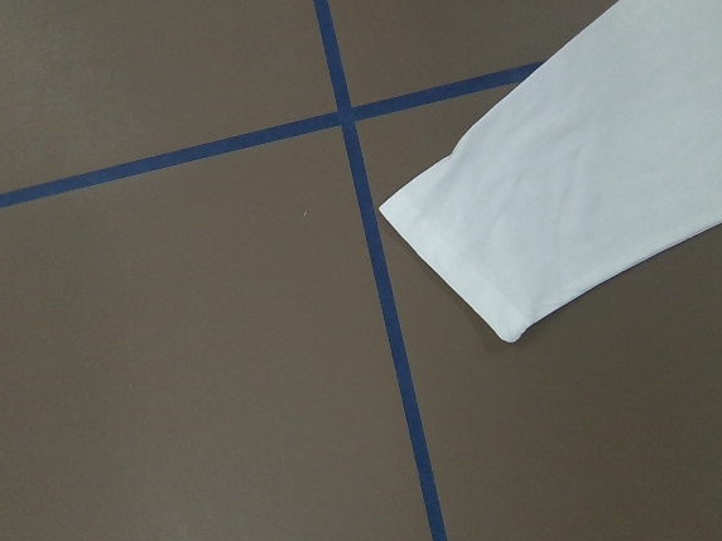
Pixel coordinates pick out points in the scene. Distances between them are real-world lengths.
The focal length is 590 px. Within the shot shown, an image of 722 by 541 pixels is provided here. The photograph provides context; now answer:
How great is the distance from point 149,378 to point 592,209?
32.8 centimetres

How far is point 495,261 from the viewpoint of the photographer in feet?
1.297

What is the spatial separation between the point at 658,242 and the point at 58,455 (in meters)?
0.444

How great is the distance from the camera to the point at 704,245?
0.382 metres

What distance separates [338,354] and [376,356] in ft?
0.086

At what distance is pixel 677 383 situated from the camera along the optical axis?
385 millimetres

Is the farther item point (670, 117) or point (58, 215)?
point (58, 215)

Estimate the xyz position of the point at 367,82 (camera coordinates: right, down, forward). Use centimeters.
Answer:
(0.5, -13.0, 40.4)

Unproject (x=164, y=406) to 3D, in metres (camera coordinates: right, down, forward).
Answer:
(-0.139, 0.097, 0.420)

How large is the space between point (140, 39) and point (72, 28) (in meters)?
0.052

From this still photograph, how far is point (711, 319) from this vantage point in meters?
0.382

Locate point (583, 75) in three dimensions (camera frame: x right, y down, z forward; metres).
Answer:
(0.149, -0.131, 0.389)

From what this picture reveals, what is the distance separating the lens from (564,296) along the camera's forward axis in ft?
1.284

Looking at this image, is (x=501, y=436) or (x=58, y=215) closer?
(x=501, y=436)

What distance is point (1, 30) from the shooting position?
0.430 m

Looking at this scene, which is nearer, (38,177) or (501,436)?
(501,436)

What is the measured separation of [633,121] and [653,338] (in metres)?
0.145

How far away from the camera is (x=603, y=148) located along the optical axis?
388 mm

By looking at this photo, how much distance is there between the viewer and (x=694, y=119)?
0.382m

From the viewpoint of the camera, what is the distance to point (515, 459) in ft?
1.299

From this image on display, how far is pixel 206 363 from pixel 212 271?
0.214ft
